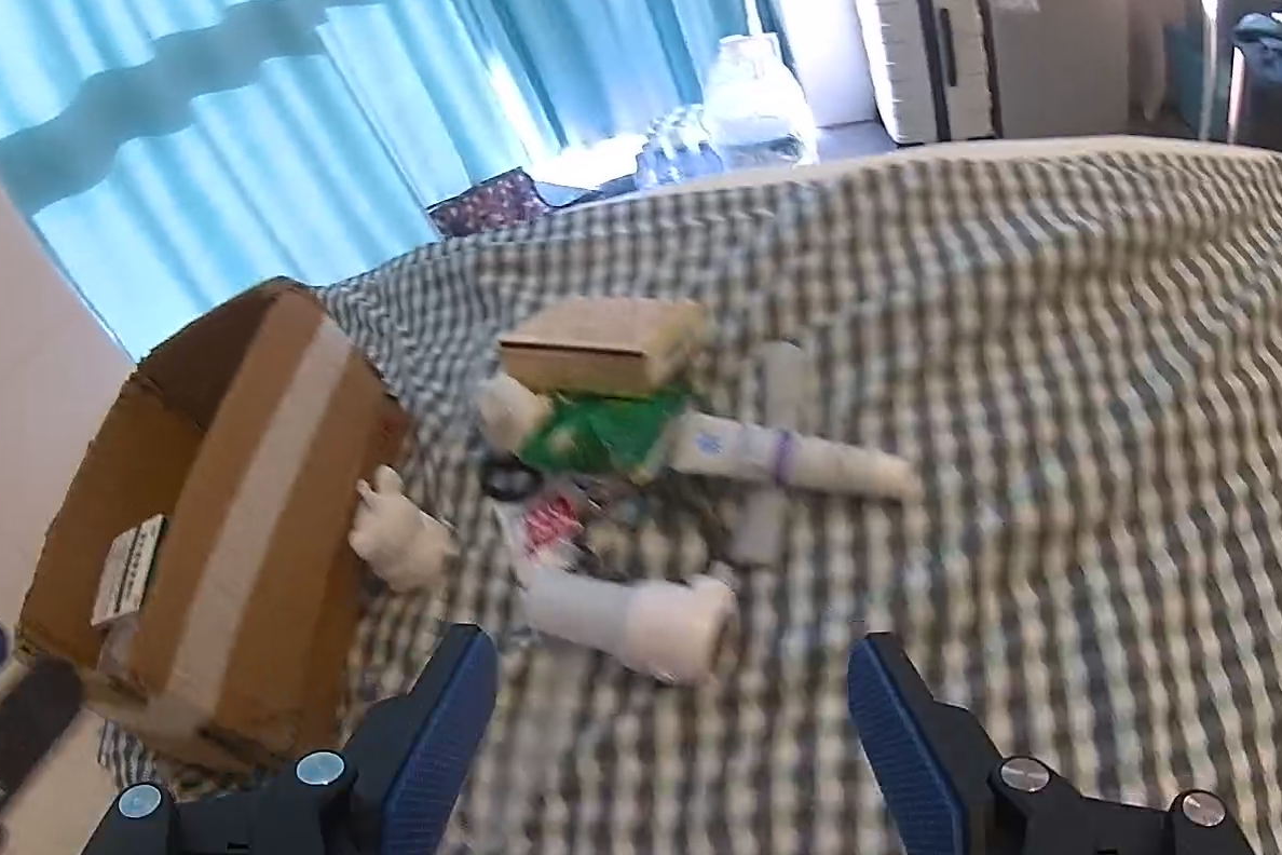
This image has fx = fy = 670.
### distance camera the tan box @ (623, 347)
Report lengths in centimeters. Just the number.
36

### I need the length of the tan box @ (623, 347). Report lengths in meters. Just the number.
0.12

